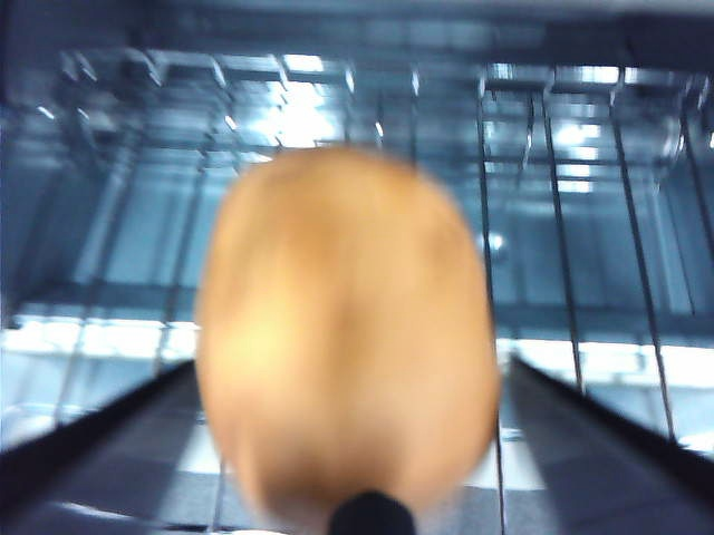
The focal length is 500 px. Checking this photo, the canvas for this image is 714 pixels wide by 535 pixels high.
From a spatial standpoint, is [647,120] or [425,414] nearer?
[425,414]

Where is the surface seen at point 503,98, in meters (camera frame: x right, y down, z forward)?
(0.064, -0.078, 0.233)

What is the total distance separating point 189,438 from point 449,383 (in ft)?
0.193

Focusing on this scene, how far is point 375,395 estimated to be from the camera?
8.0cm

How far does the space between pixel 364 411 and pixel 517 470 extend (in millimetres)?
143

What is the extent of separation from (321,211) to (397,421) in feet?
0.125

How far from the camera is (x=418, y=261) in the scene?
9.0 cm

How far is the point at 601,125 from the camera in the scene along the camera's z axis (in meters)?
0.232

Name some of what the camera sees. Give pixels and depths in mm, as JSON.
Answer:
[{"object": "potato", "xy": [348, 336], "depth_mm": 82}]

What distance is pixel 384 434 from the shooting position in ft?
0.261

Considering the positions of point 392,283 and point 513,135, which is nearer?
point 392,283

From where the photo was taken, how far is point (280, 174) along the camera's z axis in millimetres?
97

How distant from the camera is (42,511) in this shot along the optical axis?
0.216ft

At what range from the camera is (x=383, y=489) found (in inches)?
3.04

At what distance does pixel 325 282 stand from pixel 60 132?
169 mm

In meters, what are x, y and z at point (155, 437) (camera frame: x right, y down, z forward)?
(-0.039, 0.032, 0.094)

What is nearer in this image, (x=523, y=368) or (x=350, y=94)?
(x=523, y=368)

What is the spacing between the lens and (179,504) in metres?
0.187
